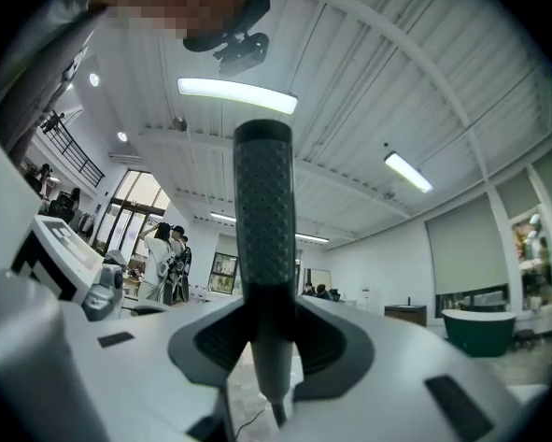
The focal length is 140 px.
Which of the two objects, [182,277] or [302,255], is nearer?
[182,277]

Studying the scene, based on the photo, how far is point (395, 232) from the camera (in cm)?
289.8

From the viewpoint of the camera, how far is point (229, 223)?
4879 mm

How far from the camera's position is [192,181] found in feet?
9.097

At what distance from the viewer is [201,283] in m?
4.163

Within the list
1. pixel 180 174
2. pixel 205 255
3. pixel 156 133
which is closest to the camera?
pixel 156 133

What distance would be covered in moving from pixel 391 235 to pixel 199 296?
19.096 feet

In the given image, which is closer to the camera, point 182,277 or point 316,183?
point 182,277

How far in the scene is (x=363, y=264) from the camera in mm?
3572

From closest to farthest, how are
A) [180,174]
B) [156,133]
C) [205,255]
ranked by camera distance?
[156,133] < [180,174] < [205,255]

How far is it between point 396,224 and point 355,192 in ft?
6.370

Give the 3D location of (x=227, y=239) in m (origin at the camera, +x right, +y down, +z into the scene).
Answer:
(-1.783, 0.683, 4.976)

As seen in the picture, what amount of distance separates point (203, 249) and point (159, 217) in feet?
8.234

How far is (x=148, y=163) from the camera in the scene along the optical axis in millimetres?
2037

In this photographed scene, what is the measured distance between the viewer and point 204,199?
3.296m

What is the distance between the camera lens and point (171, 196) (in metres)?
3.079

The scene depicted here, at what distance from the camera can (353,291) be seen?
11.867 feet

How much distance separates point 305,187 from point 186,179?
8.320 ft

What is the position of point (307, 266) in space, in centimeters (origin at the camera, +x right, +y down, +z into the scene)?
(122.6, 176.1, 519.4)

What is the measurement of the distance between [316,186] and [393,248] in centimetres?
254.4

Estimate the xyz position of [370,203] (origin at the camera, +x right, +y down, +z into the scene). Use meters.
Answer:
(1.985, -0.384, 2.646)

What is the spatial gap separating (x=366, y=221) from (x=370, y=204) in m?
0.838

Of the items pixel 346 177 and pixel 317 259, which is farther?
pixel 317 259
